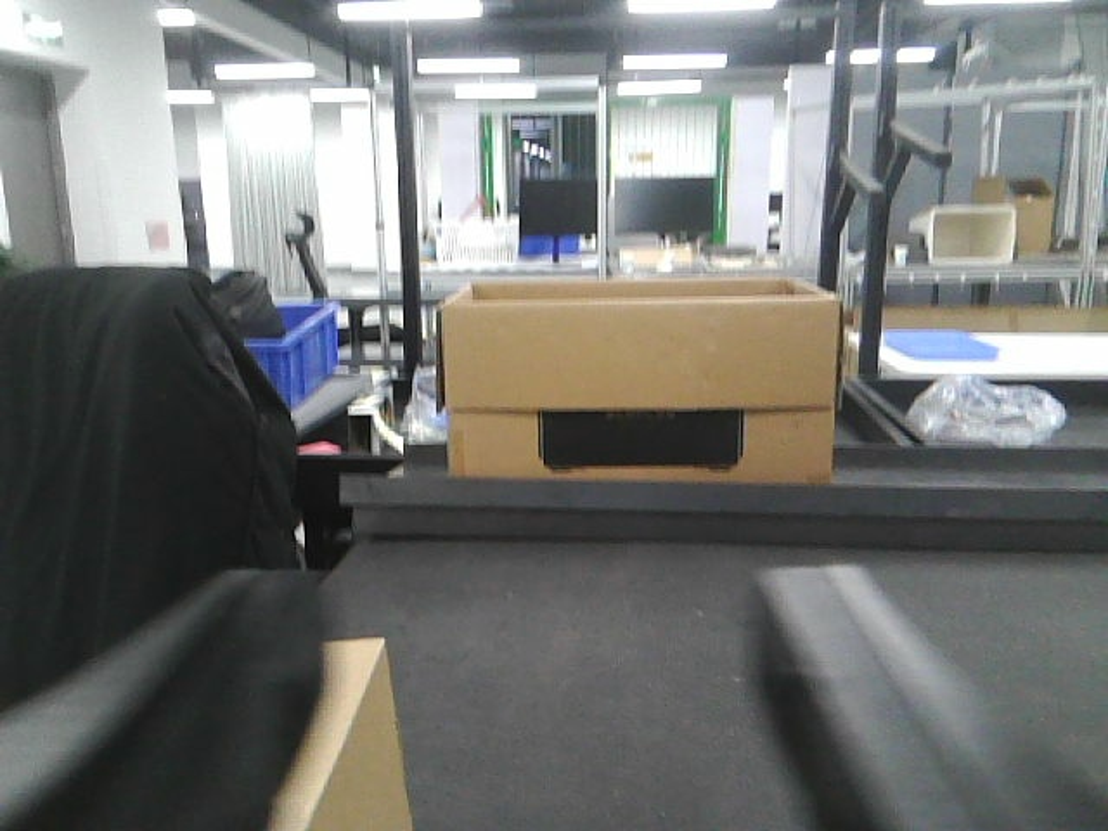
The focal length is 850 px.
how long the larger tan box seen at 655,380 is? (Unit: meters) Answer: 0.45
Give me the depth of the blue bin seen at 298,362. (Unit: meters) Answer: 1.69
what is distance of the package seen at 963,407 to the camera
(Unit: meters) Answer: 1.67
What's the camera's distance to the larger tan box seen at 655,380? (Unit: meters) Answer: 0.98
